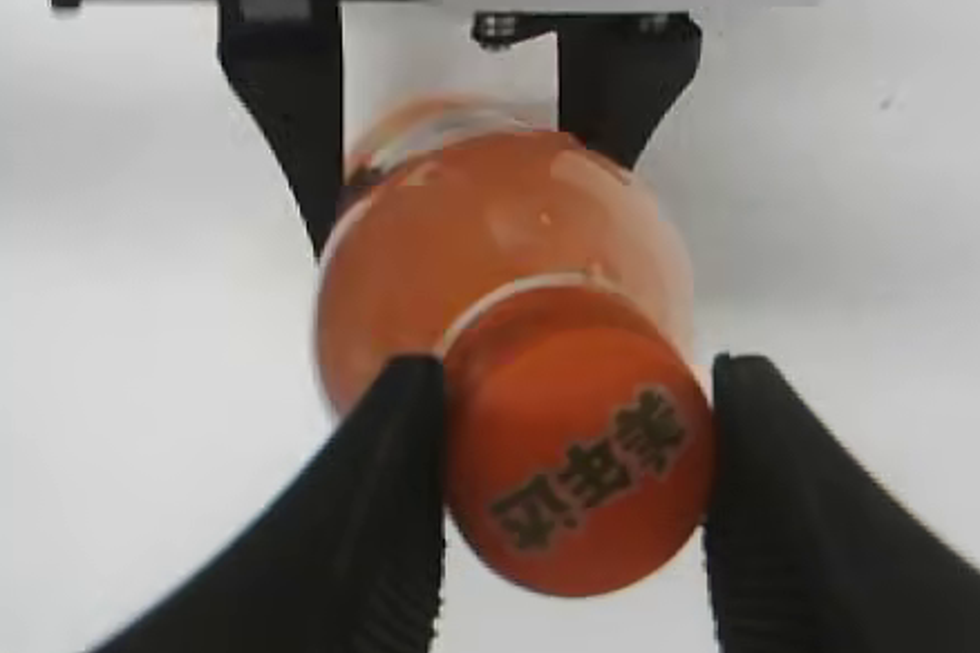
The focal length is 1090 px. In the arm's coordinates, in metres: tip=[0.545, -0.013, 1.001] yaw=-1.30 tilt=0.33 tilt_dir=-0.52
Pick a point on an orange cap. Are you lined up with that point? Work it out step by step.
Orange cap: pixel (578, 466)
Spot straight below the gripper: (580, 445)
Offset right in the image ≈ -0.003 m
Offset up in the image ≈ 0.003 m
Image right, in the arm's axes = (cos(yaw), sin(yaw)) = (cos(-1.30), sin(-1.30)) = (0.267, -0.964)
Image up, in the arm's axes = (-sin(yaw), cos(yaw)) = (0.964, 0.267)
Move = offset right * image right + offset up * image up = -0.003 * (0.267, -0.964) + 0.003 * (0.964, 0.267) = (0.002, 0.004) m
Target = tip + move = (0.545, -0.013) + (0.002, 0.004) = (0.547, -0.009) m
Distance to move = sqrt(0.002^2 + 0.004^2) = 0.004 m
Lined up (within 0.02 m)? 0.004 < 0.02, so yes
